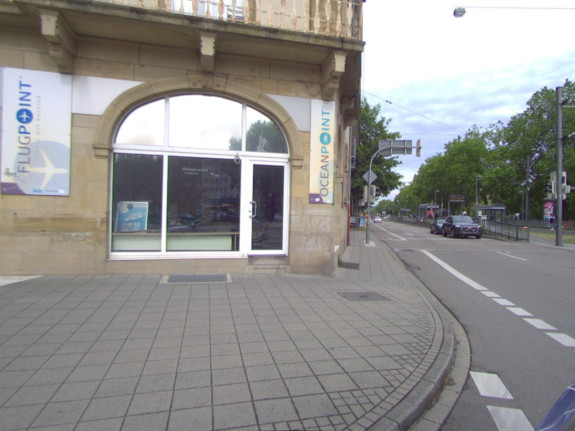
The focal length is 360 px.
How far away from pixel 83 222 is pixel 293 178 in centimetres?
422

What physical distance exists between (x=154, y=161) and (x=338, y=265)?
721cm

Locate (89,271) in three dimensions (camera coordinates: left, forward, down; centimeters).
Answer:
(377, 686, 102)

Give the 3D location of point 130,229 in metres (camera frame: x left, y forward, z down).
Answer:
(3.38, 7.74, 0.29)

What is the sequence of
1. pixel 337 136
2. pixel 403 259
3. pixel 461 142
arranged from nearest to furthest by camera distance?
pixel 337 136 < pixel 403 259 < pixel 461 142

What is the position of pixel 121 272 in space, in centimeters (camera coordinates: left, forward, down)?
(323, 699, 106)

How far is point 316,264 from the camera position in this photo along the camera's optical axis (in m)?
7.88

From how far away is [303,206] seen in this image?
25.5 ft

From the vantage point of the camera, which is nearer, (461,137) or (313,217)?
(313,217)

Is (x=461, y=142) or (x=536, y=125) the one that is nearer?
(x=536, y=125)

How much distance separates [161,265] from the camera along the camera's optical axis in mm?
7135

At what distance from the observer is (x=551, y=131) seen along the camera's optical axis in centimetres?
5555

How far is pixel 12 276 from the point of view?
6.52 m

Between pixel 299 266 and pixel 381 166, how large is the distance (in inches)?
1204

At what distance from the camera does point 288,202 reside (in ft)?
26.2

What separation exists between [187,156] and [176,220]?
11.6ft

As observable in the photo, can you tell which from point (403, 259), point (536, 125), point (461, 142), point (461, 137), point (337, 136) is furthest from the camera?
point (461, 137)

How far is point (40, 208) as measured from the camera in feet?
21.9

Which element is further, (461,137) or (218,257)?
(461,137)

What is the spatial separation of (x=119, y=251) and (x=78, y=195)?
1.29 m

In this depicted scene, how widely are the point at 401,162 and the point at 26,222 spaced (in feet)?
117

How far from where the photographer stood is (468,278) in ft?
29.9

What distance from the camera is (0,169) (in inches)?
257
